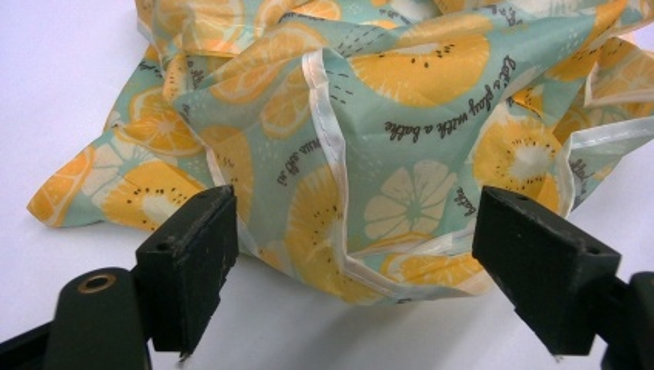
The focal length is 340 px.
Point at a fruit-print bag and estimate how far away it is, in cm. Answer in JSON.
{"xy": [361, 107], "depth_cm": 10.8}
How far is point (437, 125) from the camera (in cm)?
11.4
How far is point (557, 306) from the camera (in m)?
0.07
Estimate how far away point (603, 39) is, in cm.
14.7
